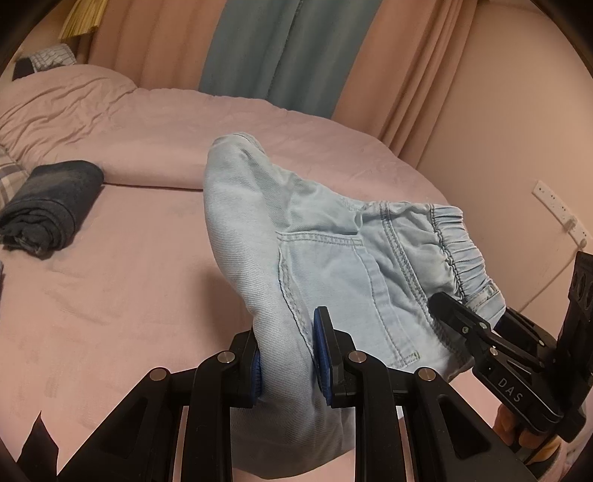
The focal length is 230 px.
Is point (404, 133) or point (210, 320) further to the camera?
point (404, 133)

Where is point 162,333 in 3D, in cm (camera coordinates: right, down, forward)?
(-16.3, 11.0, 22.9)

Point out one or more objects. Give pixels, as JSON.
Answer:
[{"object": "light-blue denim pants", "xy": [334, 267]}]

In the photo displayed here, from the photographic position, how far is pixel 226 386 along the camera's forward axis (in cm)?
6.1

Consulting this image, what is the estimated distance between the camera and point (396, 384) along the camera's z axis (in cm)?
6.2

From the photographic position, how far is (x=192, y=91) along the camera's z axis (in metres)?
0.873

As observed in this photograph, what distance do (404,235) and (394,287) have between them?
0.151ft

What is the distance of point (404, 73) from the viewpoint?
95.4 cm

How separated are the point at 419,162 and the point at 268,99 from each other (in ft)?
3.411

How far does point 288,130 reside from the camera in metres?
0.803

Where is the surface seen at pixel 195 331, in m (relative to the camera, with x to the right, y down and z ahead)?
(-0.124, 0.110, 0.248)

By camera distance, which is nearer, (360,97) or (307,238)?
(307,238)

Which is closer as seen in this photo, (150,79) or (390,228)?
(390,228)

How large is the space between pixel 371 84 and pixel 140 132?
121.9 centimetres

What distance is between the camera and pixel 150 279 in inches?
10.95

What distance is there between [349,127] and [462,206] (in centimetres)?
80.5

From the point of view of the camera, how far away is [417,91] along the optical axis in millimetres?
1022

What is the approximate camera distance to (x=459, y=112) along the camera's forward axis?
0.967m
